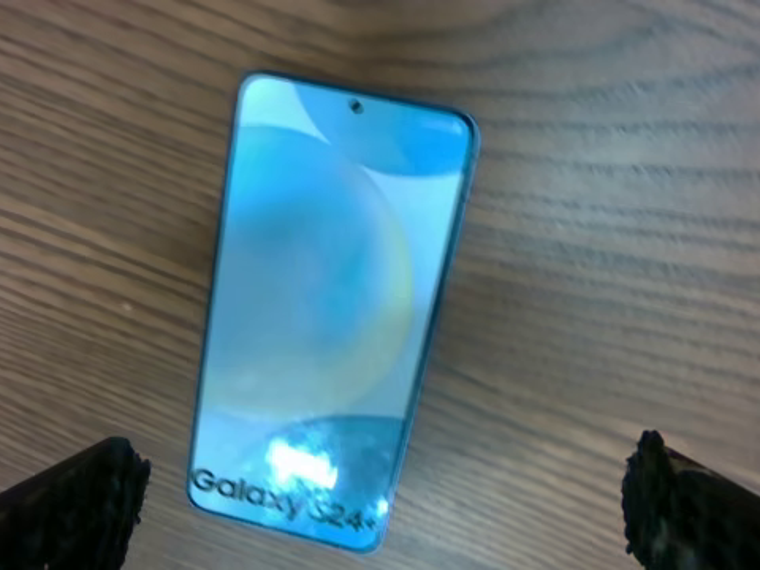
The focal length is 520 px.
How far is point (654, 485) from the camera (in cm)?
8.9
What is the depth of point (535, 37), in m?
0.153
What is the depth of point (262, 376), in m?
0.176
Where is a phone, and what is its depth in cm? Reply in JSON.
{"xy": [352, 159], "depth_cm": 15.6}
